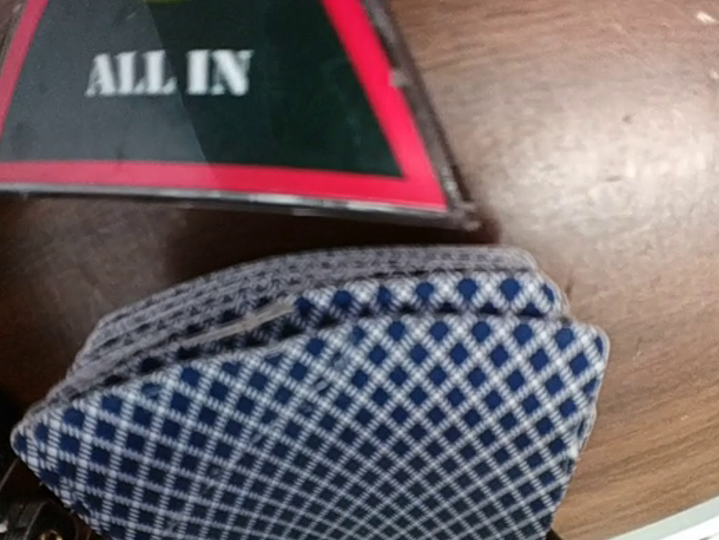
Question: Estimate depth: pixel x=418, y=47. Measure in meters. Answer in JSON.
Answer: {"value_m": 0.050}

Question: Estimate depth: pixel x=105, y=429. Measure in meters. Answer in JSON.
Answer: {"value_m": 0.043}

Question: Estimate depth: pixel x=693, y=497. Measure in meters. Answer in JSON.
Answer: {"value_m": 0.100}

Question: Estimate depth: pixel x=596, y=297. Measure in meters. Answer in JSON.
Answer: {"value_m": 0.067}

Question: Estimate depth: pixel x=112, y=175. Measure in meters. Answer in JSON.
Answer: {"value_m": 0.048}

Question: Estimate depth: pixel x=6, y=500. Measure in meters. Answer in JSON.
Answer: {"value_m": 0.068}

